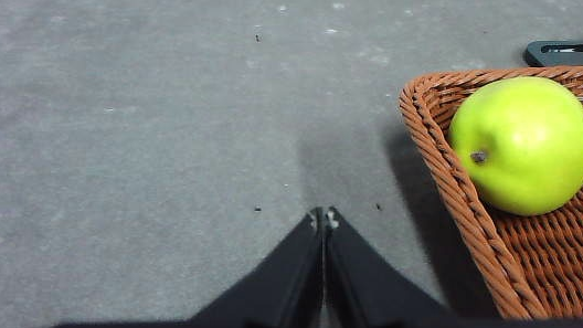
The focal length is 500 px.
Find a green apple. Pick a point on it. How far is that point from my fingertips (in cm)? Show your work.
Where the fingertips would meet: pixel (323, 224), depth ≈ 13.3 cm
Green apple: pixel (522, 133), depth ≈ 24.5 cm
Ahead = object depth - fingertip depth = 24.5 - 13.3 = 11.2 cm
Right of the fingertips ≈ 9.7 cm
Down from the fingertips ≈ -2.2 cm
Straight-line distance = sqrt(ahead^2 + right^2 + down^2) = sqrt(11.2^2 + 9.7^2 + (-2.2)^2) = 15.0 cm
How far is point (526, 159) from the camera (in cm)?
24.3
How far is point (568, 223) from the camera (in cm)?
28.2
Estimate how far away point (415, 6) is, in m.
0.593
